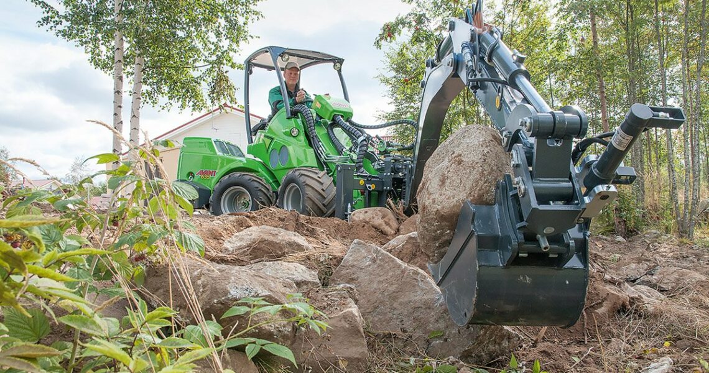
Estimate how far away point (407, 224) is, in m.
4.926
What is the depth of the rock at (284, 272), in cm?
270.3
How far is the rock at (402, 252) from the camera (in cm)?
361.5
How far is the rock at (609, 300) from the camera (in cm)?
330.7
